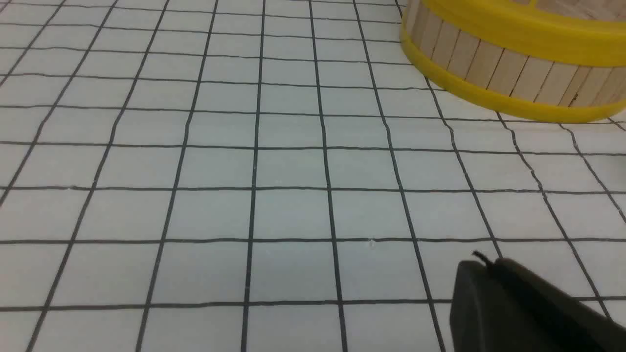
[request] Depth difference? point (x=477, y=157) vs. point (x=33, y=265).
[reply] by 8.9 cm
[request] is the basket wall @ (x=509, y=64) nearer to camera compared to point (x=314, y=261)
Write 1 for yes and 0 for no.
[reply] 0
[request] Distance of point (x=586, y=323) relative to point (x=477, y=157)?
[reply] They're about 24.5 cm apart.
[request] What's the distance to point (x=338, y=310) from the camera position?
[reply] 22.9 cm.
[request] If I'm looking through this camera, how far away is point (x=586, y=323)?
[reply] The camera is 8.8 cm from point (x=586, y=323).
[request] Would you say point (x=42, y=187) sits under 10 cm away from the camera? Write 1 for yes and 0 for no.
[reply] 0
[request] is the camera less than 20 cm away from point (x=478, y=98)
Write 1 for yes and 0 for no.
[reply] 0
